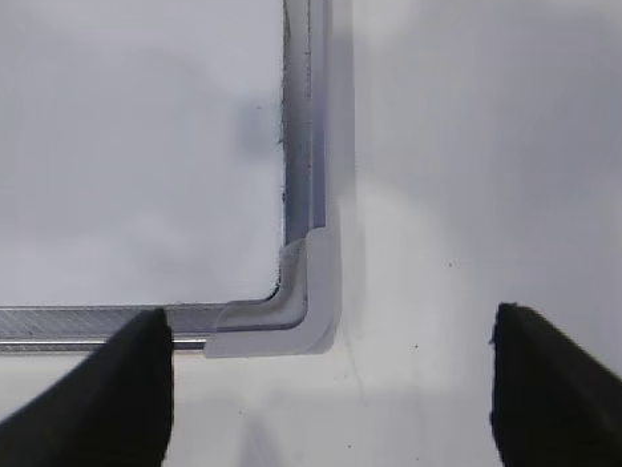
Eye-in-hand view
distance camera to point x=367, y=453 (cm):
25
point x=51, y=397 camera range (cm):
9
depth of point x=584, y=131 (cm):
28
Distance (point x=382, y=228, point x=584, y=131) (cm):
10
